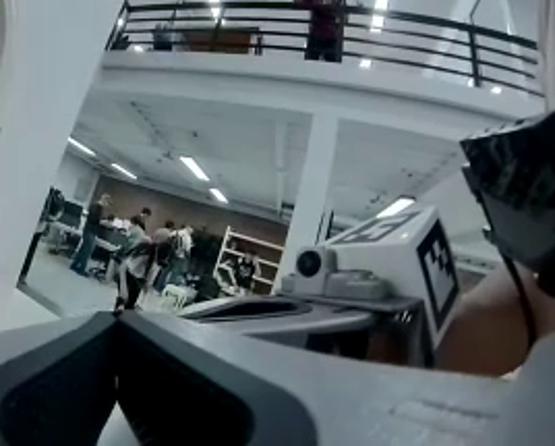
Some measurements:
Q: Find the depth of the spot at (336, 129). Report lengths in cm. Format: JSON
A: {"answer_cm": 270.0}
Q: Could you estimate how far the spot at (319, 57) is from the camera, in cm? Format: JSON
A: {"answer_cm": 310.5}
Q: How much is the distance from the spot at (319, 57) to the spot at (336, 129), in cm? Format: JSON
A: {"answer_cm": 96.8}
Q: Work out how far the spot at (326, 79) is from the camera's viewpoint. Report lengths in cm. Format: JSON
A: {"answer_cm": 270.6}
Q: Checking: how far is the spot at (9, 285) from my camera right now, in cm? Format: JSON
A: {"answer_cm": 65.3}
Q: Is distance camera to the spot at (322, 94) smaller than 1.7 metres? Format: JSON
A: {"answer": false}
